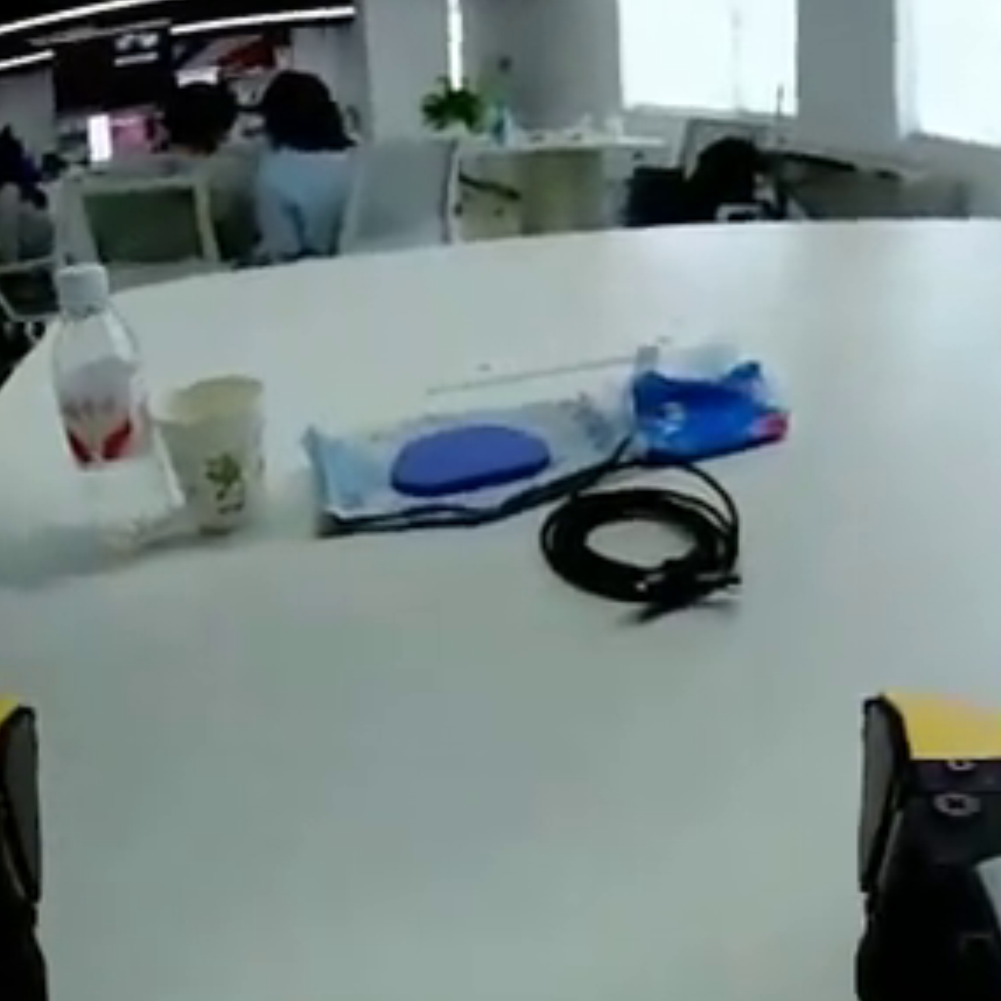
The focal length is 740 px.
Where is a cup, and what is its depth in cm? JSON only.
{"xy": [208, 421], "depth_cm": 42.4}
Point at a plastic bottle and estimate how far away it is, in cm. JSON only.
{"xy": [92, 362], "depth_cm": 40.0}
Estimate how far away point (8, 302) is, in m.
2.60
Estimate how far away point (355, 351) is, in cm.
75.8
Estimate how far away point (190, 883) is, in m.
0.23
